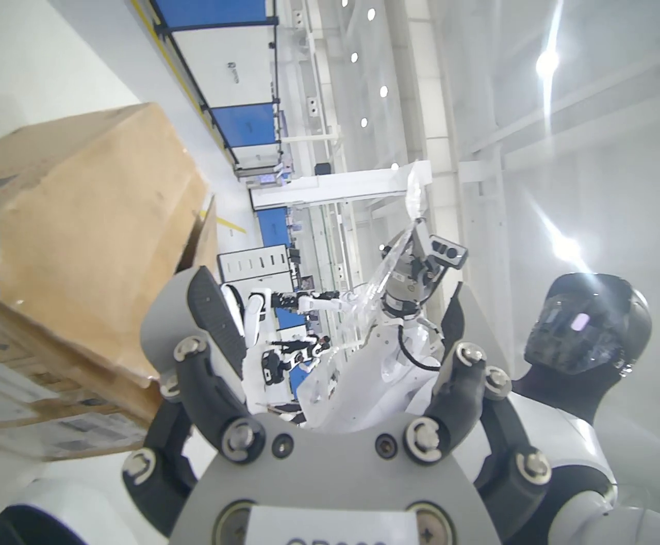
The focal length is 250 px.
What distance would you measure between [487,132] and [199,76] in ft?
15.431

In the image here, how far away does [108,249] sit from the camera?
0.164 metres

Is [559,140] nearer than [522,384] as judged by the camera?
No

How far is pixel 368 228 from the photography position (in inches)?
291.70

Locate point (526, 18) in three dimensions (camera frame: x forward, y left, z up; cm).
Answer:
(309.1, -271.5, 365.1)

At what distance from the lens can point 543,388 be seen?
40.9 cm

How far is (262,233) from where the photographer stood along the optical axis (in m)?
6.296

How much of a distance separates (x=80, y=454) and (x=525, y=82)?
5.488 meters

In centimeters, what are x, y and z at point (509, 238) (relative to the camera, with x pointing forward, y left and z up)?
(463.8, -330.0, 64.9)

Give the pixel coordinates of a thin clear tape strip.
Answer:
(414, 197)

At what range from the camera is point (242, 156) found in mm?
4765

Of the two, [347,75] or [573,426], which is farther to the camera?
[347,75]

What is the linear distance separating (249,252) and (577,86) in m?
4.887

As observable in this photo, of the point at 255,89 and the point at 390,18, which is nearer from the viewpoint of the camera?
the point at 255,89

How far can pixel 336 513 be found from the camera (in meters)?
0.045

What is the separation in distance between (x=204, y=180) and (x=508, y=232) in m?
5.493

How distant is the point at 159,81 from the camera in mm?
2045

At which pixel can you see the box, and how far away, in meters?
(93, 216), 0.156 meters

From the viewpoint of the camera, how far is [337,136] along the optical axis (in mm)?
6216
